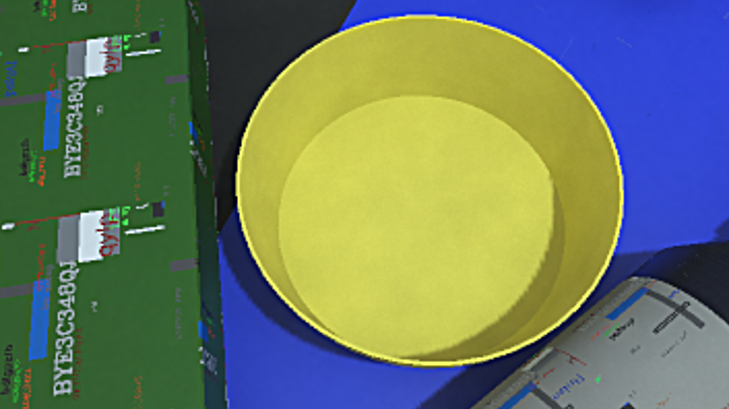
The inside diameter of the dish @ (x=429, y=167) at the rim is 13.9 cm.
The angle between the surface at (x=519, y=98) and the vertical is 11°.
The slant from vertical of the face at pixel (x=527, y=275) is 90°.
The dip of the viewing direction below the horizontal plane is 67°.
